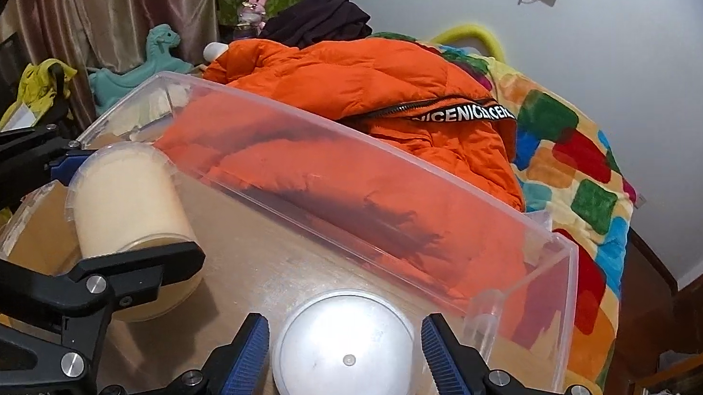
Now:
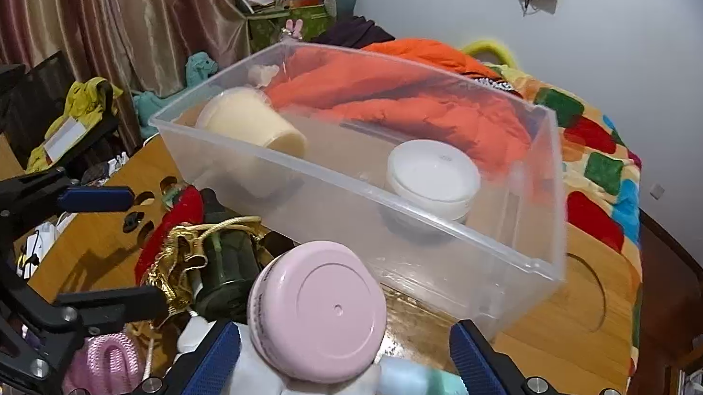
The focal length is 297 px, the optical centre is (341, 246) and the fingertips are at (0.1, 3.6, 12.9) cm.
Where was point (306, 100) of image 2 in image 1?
[213, 142]
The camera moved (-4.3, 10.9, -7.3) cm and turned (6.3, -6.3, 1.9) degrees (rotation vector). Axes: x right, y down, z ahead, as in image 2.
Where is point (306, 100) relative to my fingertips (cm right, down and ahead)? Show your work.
Match in image 1: (213, 142)
Lens distortion: too large to triangulate
Estimated depth ≈ 27.7 cm
Right of the camera ≈ -3.6 cm
Down from the camera ≈ -15.0 cm
Offset = (right, down, depth) − fingertips = (-3.6, -15.0, 27.7) − (0.1, 3.6, 12.9) = (-3.7, -18.6, 14.8) cm
Is that point where the fingertips would close? no
